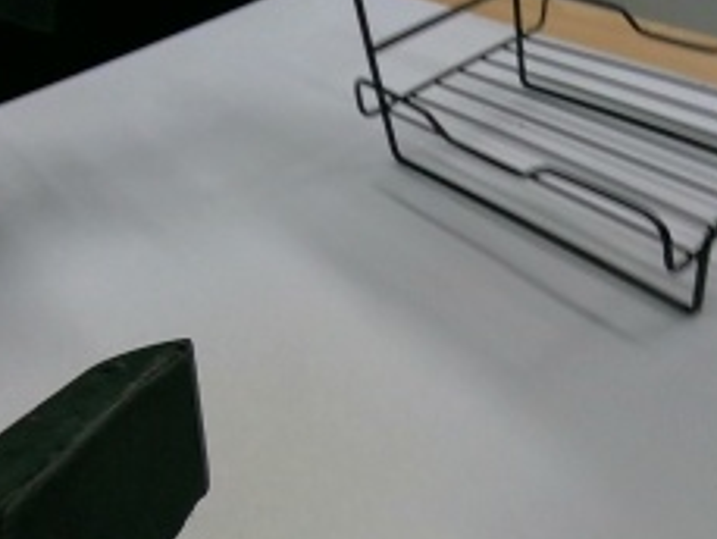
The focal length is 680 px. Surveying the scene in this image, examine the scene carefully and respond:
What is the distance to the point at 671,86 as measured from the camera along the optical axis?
15.45 inches

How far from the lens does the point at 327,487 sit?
24.0 cm

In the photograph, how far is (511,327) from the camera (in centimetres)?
27.6

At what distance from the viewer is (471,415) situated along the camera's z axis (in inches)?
9.77

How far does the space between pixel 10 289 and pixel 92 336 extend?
0.074 m

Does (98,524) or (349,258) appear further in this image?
(349,258)

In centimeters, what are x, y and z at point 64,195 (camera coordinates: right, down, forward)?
(-17.4, -4.3, 44.7)

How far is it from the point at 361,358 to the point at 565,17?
0.390 metres

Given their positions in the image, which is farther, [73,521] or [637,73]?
[637,73]

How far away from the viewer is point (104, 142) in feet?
1.610

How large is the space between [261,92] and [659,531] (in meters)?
0.401

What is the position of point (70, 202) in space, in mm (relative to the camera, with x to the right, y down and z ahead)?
(-167, -39, 438)

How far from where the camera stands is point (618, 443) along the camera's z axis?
0.223m

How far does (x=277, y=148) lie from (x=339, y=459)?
0.239m

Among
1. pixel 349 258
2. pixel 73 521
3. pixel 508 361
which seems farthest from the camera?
pixel 349 258

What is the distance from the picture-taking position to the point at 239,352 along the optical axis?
0.998ft

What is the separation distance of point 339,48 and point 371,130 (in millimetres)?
136

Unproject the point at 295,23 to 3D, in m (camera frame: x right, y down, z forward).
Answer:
(-0.048, -0.202, 0.591)

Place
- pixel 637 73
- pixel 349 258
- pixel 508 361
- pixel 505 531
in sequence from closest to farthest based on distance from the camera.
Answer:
pixel 505 531 < pixel 508 361 < pixel 349 258 < pixel 637 73

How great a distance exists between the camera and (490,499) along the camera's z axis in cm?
21.9

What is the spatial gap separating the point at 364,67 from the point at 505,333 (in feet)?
0.947

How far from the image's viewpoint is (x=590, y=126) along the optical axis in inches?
14.90
